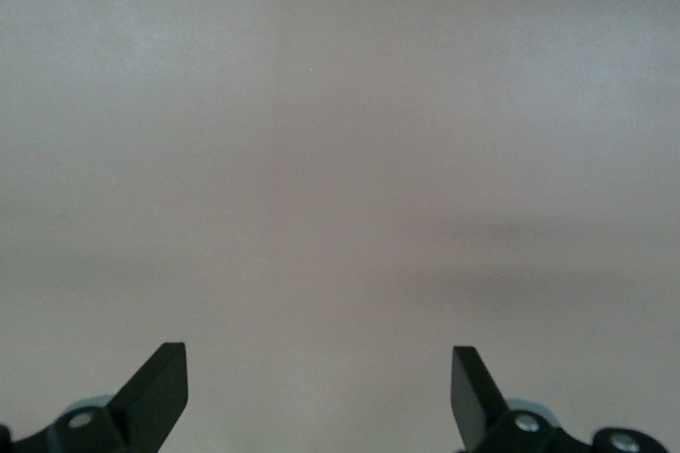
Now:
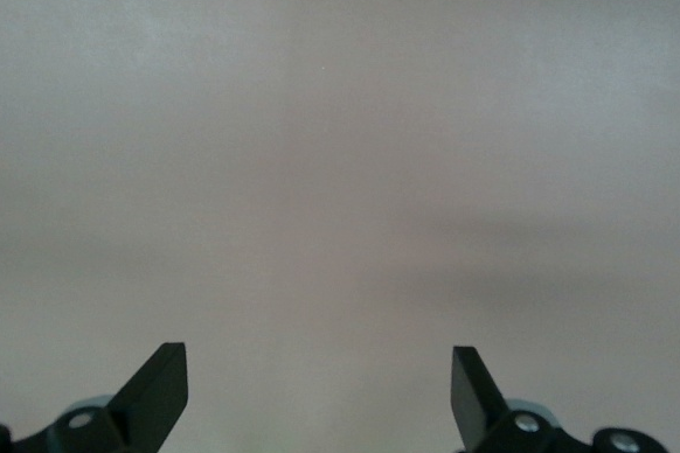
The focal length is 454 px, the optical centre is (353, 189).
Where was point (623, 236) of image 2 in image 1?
[613, 228]
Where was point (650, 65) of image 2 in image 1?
[634, 58]
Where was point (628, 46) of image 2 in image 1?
[611, 39]
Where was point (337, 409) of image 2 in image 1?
[335, 406]
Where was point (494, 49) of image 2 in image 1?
[479, 46]
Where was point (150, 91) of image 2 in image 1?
[141, 97]
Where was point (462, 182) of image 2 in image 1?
[451, 179]
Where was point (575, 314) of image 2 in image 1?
[568, 306]
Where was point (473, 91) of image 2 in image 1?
[460, 88]
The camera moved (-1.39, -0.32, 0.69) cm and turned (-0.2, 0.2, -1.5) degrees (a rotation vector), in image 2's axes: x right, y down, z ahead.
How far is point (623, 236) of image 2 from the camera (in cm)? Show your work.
Same point in image 1: (613, 228)
Lens distortion: small
Corrected for the turn = (613, 228) rotated by (0.2, -0.2, 1.5) degrees = (610, 233)
Disparity in x = 610 - 623 = -13 px
Pixels from centre = 610 - 353 = 257 px
Depth = (focal length * move right - pixels from centre * move ahead) / disparity = (454 * (-1.39) - 257 * 0.69) / (-13) = (-631.06 - 177.33) / (-13) = -808.39 / (-13) = 62.2 cm
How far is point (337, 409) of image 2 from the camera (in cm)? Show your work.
Same point in image 1: (335, 406)
Lens distortion: small
Corrected for the turn = (335, 406) rotated by (0.2, -0.2, 1.5) degrees = (328, 404)
Disparity in x = 328 - 337 = -9 px, too small to triangulate
Estimated depth ≈ 65.8 cm
